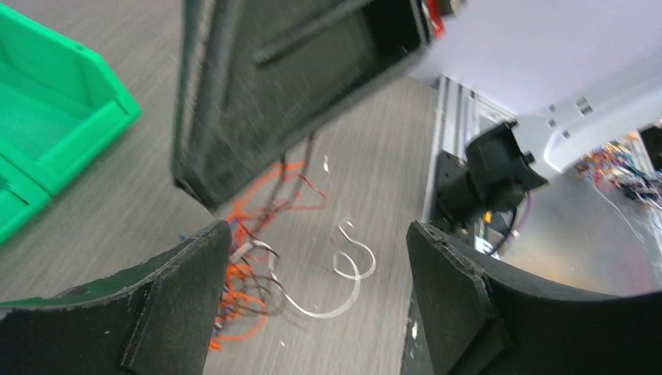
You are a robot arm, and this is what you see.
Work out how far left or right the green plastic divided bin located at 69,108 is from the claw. Left by 27.9cm
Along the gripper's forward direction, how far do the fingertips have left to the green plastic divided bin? ~21.7cm
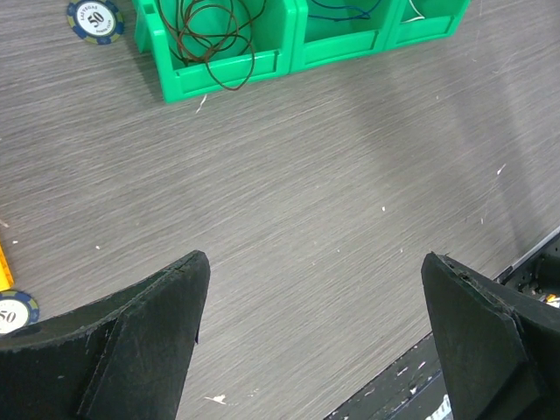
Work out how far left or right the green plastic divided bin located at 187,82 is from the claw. Left by 11.4cm
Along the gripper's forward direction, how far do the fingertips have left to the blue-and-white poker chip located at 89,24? ~23.7cm
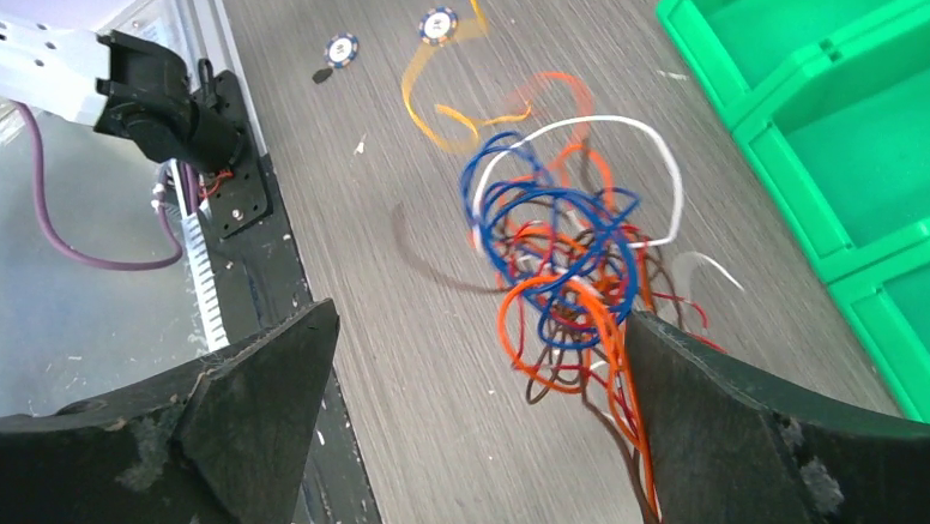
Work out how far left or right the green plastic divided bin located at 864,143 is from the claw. Right by 26.5cm
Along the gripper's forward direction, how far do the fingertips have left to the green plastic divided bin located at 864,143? ~20.9cm
